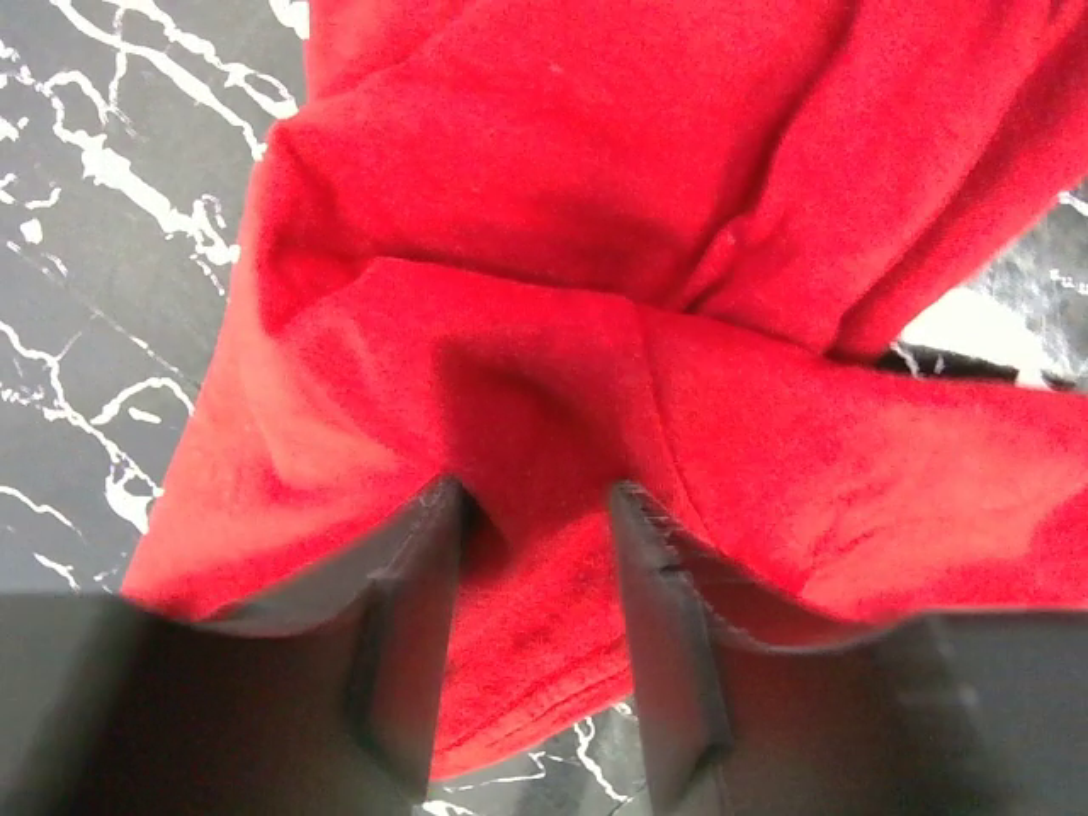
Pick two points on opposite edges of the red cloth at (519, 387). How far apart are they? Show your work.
Physical span ≈ 21.3 cm
Endpoints: (204, 387), (1012, 387)
Span in pixels = 1012 - 204 = 808 px
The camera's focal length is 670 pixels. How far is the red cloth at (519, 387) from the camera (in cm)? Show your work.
Depth = focal length · physical span / span in pixels = 670 · 21.3 / 808 = 17.7 cm
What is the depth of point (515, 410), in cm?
15.3
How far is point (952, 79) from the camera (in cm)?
13.4
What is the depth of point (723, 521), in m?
0.17
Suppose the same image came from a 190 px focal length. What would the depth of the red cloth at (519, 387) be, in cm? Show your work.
Depth = focal length · physical span / span in pixels = 190 · 21.3 / 808 = 5.0 cm
